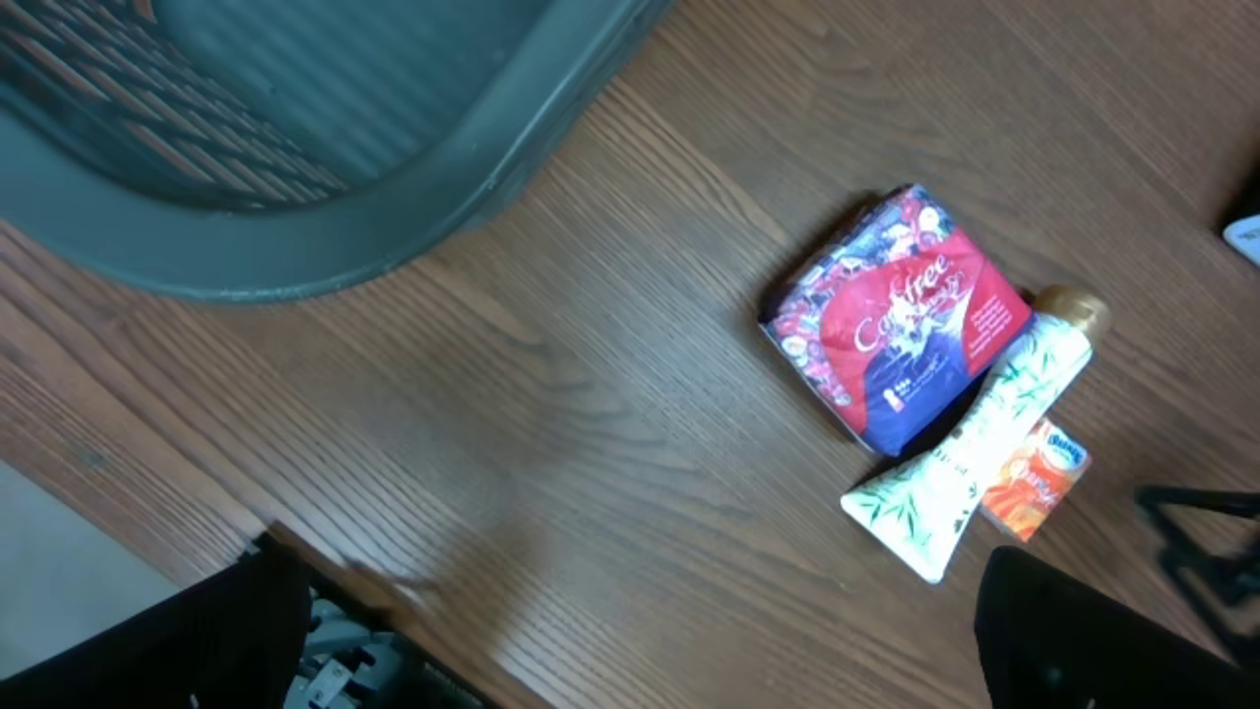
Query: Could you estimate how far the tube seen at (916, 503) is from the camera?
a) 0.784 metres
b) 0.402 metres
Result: b) 0.402 metres
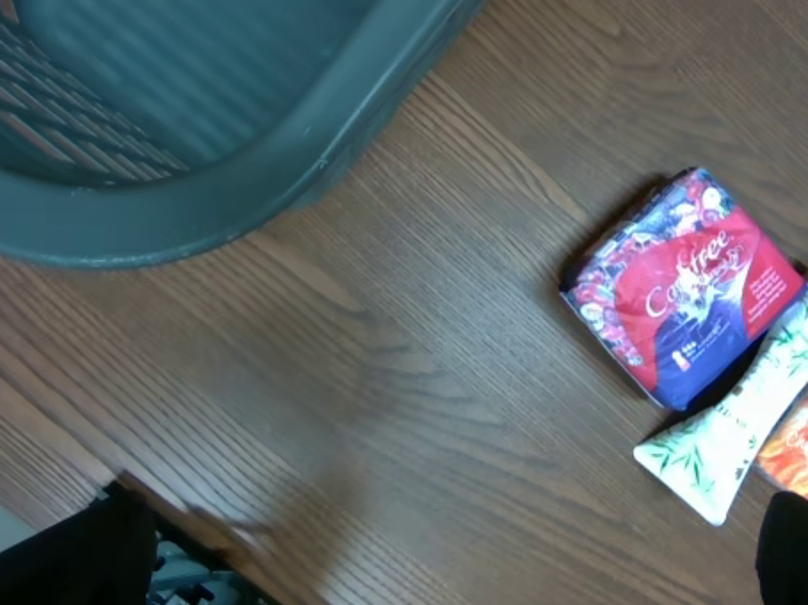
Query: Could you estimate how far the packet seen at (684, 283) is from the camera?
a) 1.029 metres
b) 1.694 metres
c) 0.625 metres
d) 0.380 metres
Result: d) 0.380 metres
